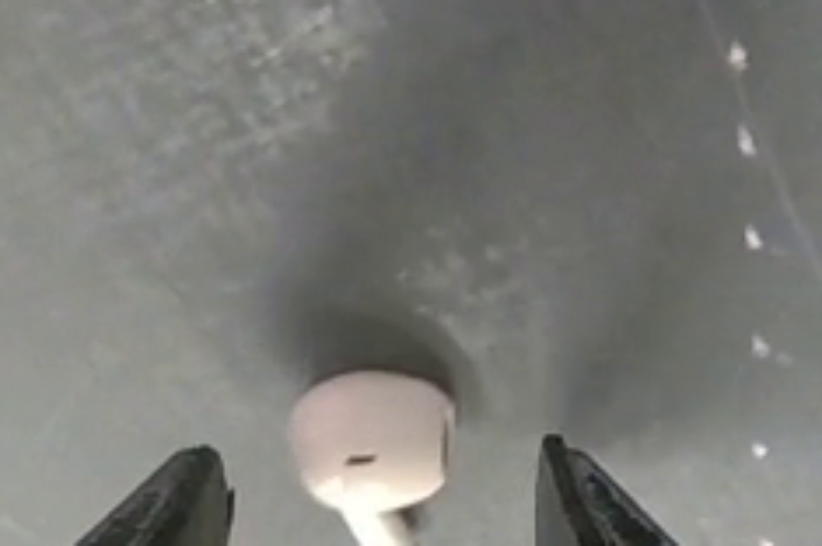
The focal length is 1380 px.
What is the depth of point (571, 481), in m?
0.128
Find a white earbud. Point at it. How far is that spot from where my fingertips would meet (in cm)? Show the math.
Where the fingertips would meet: pixel (381, 471), depth ≈ 14.9 cm
White earbud: pixel (372, 432), depth ≈ 14.6 cm
Forward = object depth - fingertip depth = 14.6 - 14.9 = -0.3 cm
Right of the fingertips ≈ -0.1 cm
Down from the fingertips ≈ -0.5 cm
Straight-line distance = √(forward² + right² + down²) = √((-0.3)² + (-0.1)² + (-0.5)²) = 0.6 cm
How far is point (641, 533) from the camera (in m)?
0.114
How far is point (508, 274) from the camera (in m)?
0.142
